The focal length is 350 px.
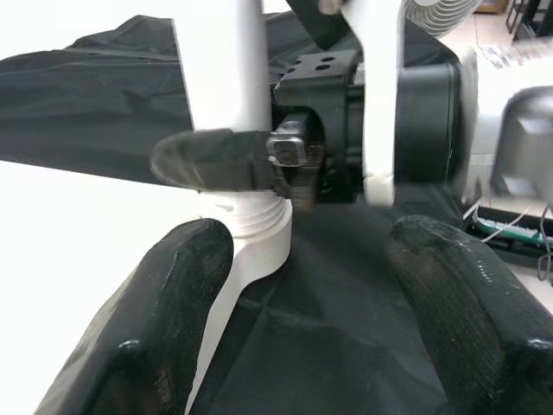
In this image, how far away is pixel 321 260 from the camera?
23.9 centimetres

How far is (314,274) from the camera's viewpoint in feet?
0.76

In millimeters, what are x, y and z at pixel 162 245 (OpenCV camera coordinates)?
(-26, 8, 79)

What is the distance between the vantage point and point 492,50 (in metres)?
0.11

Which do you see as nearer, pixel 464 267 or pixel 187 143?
pixel 464 267

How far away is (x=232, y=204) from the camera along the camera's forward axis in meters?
0.17

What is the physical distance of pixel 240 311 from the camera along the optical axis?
215mm

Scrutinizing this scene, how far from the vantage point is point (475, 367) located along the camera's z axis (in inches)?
2.42

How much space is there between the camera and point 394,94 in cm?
11.1

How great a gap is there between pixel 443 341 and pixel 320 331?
0.454ft

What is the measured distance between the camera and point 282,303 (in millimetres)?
218

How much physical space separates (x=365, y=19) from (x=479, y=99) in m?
0.04

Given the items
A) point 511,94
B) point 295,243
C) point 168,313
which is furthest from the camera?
point 295,243

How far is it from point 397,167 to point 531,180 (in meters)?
0.04

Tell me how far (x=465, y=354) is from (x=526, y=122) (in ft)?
0.26

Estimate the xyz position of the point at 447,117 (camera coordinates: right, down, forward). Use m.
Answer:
(0.056, -0.031, 0.115)

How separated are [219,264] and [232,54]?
0.08 meters

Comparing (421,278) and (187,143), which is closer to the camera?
(421,278)

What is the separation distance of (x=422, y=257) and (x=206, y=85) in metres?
0.10

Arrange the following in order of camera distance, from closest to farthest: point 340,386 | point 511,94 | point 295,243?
point 511,94 → point 340,386 → point 295,243

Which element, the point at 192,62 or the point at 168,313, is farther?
the point at 192,62

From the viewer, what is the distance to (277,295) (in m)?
0.22

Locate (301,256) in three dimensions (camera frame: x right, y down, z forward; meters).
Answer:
(0.016, 0.033, 0.243)
